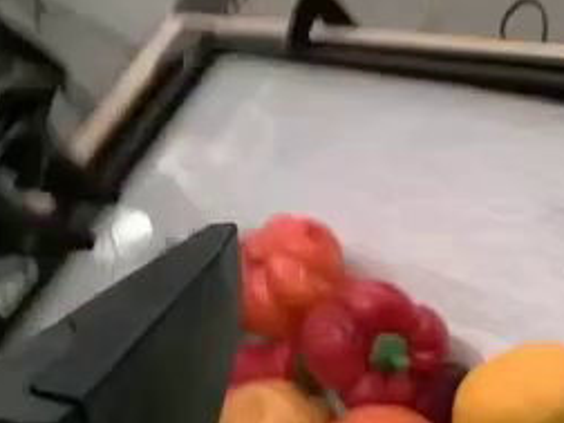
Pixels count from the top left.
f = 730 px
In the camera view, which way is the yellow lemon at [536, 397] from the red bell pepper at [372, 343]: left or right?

Right

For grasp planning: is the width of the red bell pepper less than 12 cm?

Yep

